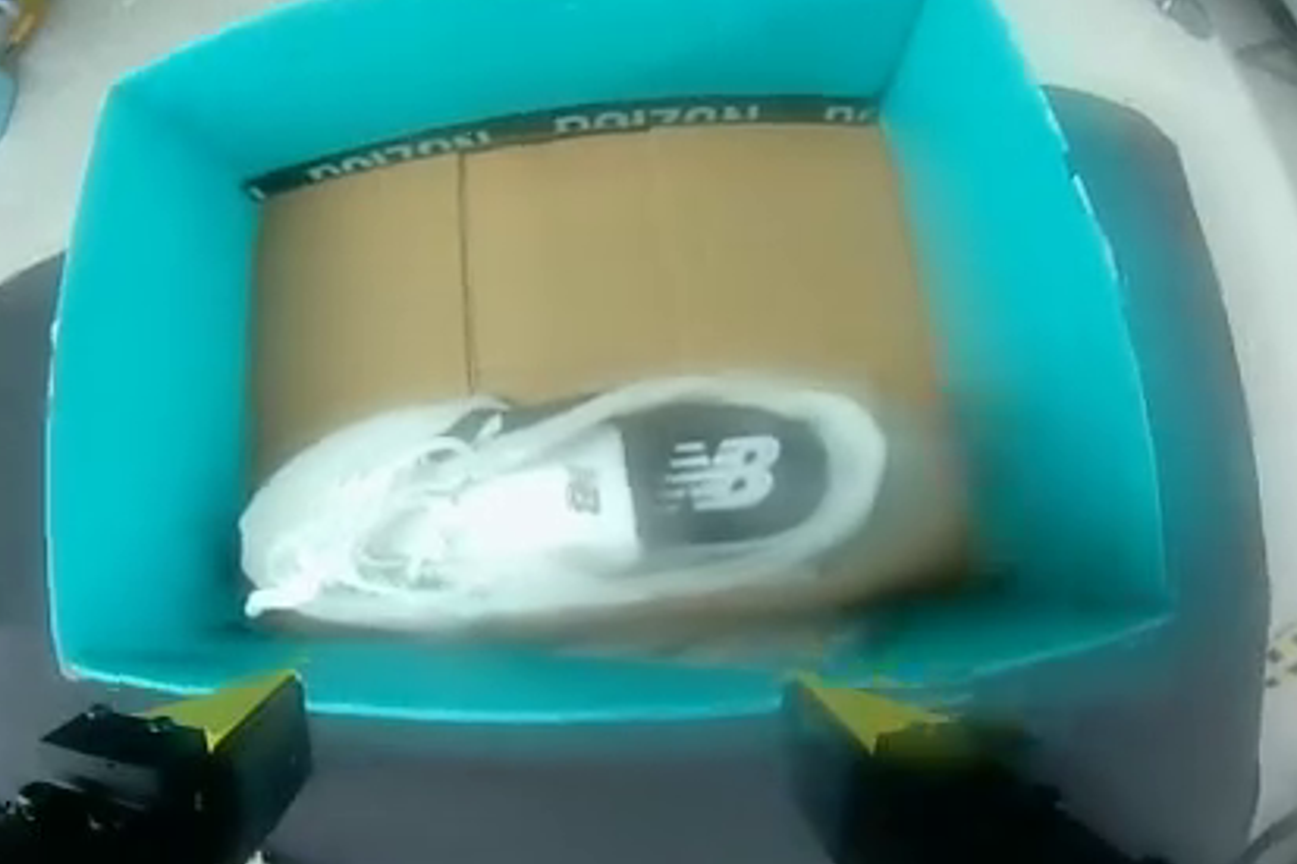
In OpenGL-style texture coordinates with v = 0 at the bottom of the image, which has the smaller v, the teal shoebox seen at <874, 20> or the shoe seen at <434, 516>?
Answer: the shoe
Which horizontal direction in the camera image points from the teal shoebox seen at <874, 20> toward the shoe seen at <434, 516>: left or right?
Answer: left
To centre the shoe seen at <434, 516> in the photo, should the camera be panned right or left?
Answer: left
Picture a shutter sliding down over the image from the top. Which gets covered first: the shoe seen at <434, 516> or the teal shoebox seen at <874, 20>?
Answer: the teal shoebox
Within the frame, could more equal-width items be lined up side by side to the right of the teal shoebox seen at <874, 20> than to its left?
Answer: no
